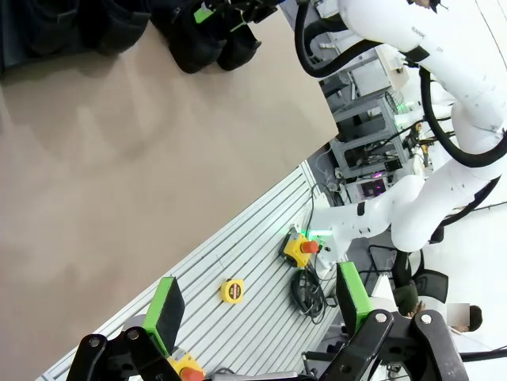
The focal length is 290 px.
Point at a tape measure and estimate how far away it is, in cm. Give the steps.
Pixel: (233, 289)
Edges: (232, 279), (232, 303)
Span in the image = 303 − 279 = 24 px
Actual span ≈ 5.9 cm
Distance from the camera = focal length × actual span / span in the image = 290 × 5.9 / 24 = 71.3 cm
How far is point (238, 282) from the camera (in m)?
0.68
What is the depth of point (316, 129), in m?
0.86
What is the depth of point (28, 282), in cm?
28.0
